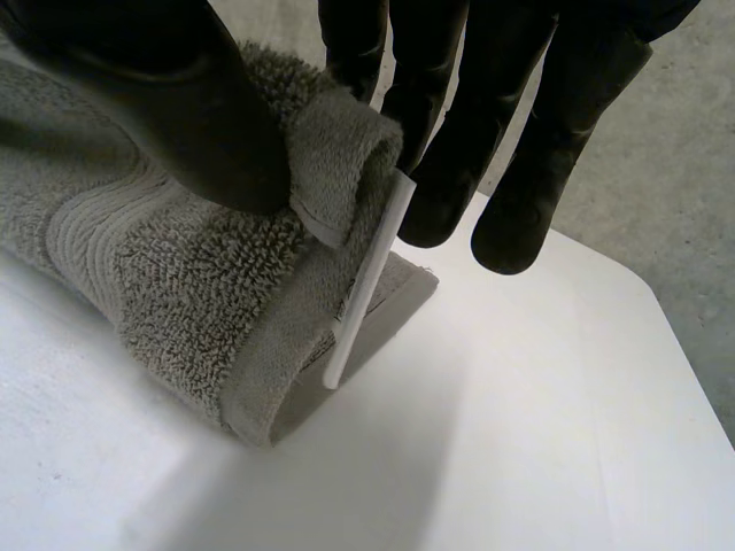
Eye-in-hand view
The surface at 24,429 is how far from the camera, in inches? 6.5 inches
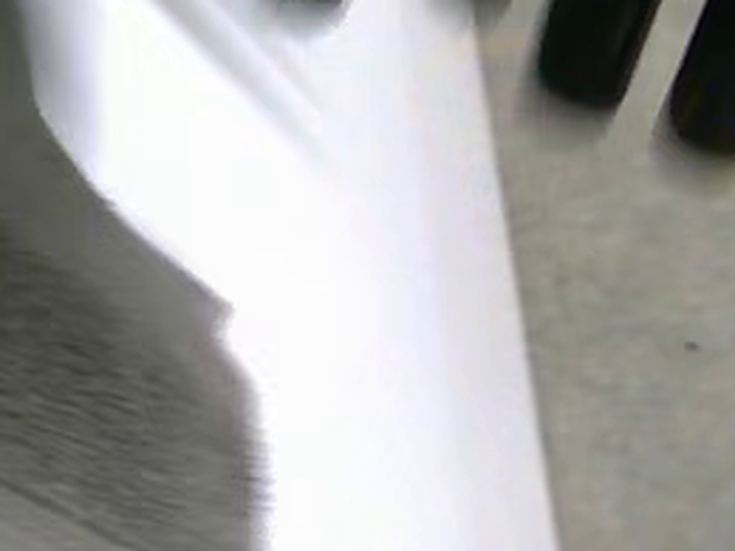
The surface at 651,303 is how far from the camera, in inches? 27.5 inches
